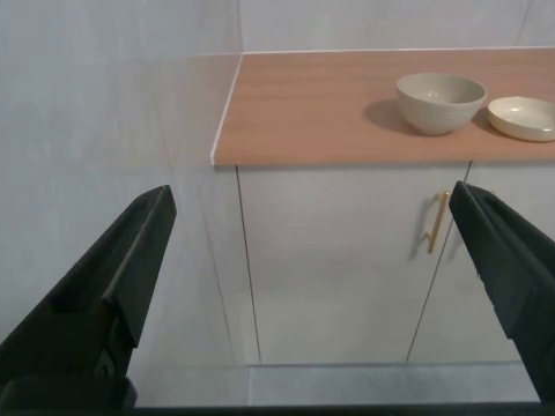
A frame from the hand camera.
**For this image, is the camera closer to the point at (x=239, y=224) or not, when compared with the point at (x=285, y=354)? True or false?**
True

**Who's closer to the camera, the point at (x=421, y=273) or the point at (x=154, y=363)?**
The point at (x=154, y=363)

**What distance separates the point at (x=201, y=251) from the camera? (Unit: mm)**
519 mm

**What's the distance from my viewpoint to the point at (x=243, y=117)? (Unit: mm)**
678 mm

